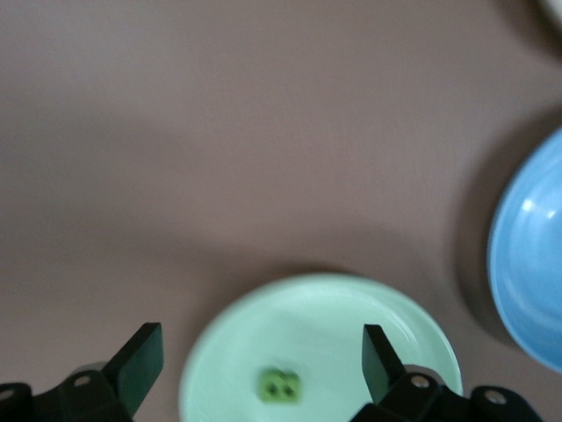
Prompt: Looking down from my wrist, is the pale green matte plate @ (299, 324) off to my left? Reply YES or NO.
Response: NO

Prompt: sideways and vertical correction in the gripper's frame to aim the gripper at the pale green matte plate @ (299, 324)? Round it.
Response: 2cm right, 3cm down

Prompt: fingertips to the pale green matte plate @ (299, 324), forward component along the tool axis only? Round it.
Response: roughly 9cm

